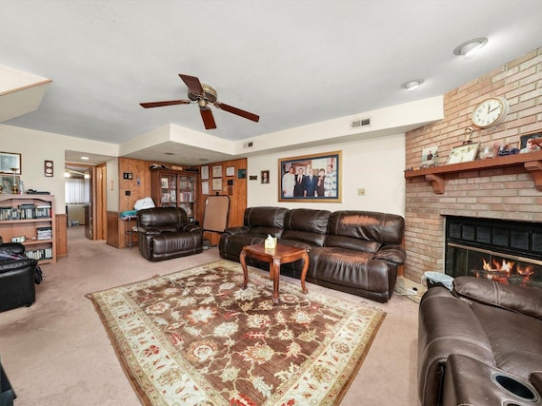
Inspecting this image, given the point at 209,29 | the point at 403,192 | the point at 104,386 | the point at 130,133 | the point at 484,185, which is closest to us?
the point at 104,386

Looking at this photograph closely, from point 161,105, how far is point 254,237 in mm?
2440

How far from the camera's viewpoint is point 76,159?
4.98m

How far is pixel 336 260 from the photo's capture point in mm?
2761

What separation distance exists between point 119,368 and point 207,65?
2465 mm

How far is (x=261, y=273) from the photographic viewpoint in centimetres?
333

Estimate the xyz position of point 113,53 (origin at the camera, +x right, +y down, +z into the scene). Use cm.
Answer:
(-132, -125, 179)

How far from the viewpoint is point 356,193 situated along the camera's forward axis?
3.73 metres

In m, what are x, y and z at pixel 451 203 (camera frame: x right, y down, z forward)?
(2.11, 0.00, 2.72)

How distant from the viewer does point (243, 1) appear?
1.36 m

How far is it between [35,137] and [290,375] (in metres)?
5.32

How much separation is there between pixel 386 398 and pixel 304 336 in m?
0.67

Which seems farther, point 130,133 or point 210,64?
point 130,133

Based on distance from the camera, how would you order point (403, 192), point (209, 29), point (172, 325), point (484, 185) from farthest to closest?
point (403, 192)
point (484, 185)
point (172, 325)
point (209, 29)

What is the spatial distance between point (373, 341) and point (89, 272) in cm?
384

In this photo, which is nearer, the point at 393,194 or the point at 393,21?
the point at 393,21

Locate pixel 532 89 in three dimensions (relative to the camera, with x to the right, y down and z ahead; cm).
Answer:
(225, -98, 204)

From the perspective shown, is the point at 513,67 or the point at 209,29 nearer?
the point at 209,29

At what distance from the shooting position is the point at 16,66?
1.91 metres

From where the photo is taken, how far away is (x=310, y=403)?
49.6 inches

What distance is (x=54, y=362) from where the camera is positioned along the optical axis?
57.4 inches

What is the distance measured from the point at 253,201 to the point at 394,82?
3390 mm

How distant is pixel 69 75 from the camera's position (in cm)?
207
